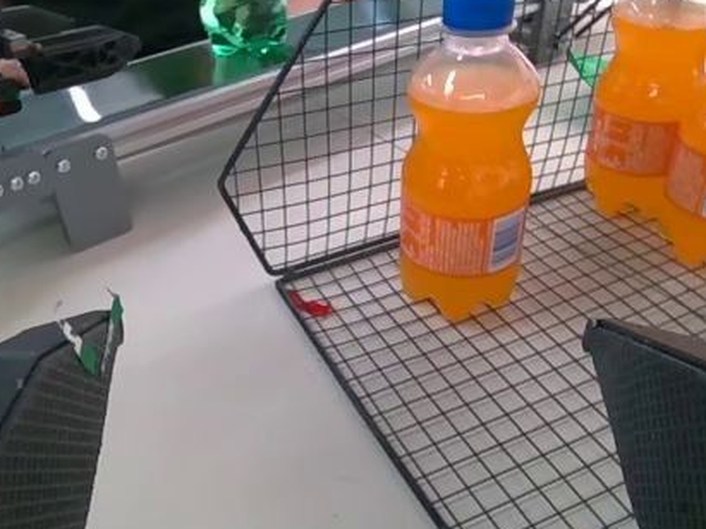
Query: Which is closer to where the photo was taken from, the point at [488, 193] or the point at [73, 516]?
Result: point at [73, 516]
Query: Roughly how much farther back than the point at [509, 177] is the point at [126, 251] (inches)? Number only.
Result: 4.2
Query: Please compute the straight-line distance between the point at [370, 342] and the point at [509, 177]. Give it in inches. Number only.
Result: 4.1
